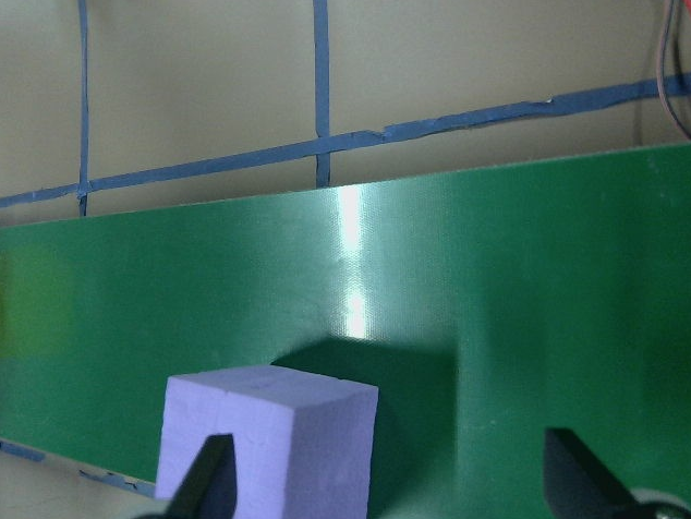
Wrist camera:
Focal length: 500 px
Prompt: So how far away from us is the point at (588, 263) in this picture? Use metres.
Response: About 0.173m from the camera.

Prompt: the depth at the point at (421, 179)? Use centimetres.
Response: Somewhere near 20.4cm.

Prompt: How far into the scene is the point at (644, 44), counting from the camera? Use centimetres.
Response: The point at (644, 44) sits about 22.3cm away.

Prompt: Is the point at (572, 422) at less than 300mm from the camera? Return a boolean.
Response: True

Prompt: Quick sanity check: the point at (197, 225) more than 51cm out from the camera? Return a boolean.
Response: False

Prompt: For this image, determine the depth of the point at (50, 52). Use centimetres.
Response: The depth is 46.6cm.

